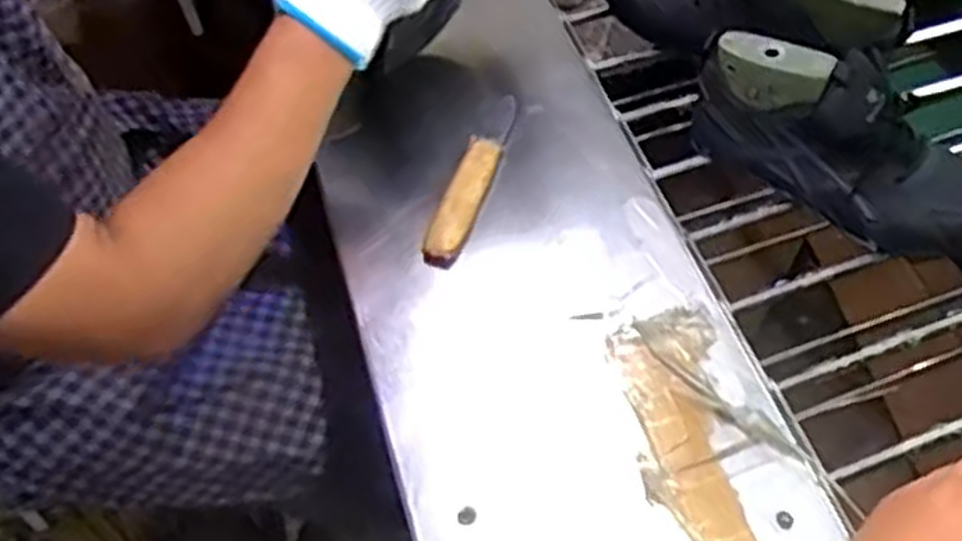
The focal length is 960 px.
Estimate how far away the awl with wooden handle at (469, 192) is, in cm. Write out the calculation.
Opposite edges: (510, 95), (433, 266)
Real size ≈ 14.2 cm
Size in pixels = √((510 - 433)² + (266 - 95)²) = 188 px
Distance = focal length × real size / size in pixels = 960 × 14.2 / 188 = 72.5 cm
